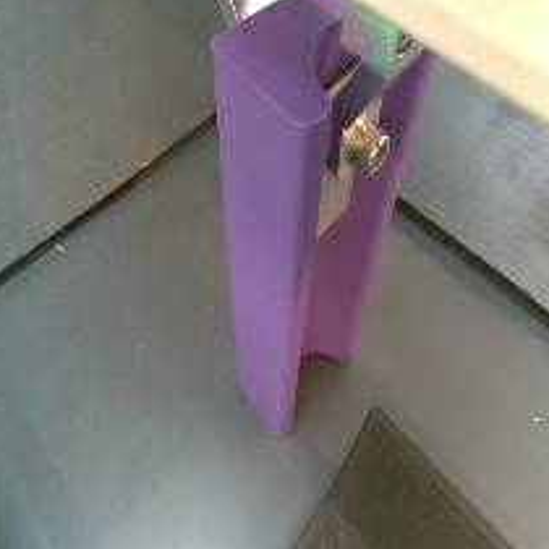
Estimate the camera's range to point (503, 356). Use cm. Round it.
Answer:
23 cm.
Estimate the camera's range to point (121, 199). Use cm. Round it.
Answer:
29 cm.
Estimate the camera's range to point (90, 542). Use cm. Round it.
Answer:
19 cm.
Estimate the camera's range to point (32, 3). Use cm. Round it.
Answer:
25 cm.
Estimate the camera's range to point (382, 317). Use cm. Round it.
Answer:
24 cm.
Estimate the camera's range to point (137, 388). Use cm. Round it.
Answer:
22 cm.
For this image, determine the depth of point (307, 388). Use cm. Round it.
Answer:
22 cm.
Based on this photo, what's the distance between point (121, 199) and point (32, 3)? Use cm. Round it.
Answer:
11 cm.
